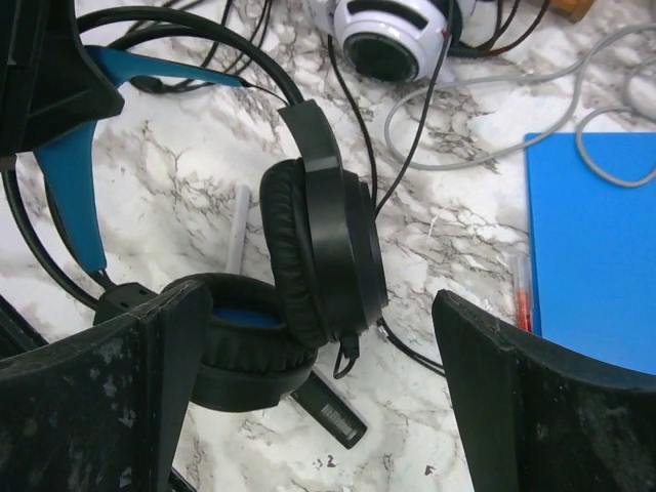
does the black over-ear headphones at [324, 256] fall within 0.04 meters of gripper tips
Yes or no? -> no
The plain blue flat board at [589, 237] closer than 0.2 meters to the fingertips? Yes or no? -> no
